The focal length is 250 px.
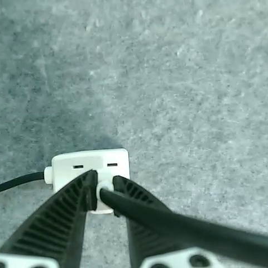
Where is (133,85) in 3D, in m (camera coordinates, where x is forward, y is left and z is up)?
(0.176, 0.000, 0.034)

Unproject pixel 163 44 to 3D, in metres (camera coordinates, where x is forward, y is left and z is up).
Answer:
(0.175, -0.021, 0.062)

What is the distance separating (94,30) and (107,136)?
0.246 ft

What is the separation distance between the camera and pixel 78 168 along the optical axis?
0.526ft

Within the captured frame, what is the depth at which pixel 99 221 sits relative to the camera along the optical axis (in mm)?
177

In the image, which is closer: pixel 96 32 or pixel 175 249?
pixel 175 249

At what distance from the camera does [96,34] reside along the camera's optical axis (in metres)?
0.176

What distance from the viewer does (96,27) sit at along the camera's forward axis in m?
0.176

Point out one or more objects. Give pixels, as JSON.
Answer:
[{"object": "small white plug", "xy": [104, 188]}]

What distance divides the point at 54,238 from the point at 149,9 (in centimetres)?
15.6

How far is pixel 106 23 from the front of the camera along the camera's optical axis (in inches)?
6.94

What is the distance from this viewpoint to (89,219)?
17.8 centimetres

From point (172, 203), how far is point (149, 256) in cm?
9.8

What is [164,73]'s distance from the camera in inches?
6.90

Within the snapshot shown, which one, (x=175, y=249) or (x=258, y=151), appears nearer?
(x=175, y=249)

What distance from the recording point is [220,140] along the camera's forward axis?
17.5cm

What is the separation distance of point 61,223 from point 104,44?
128 millimetres
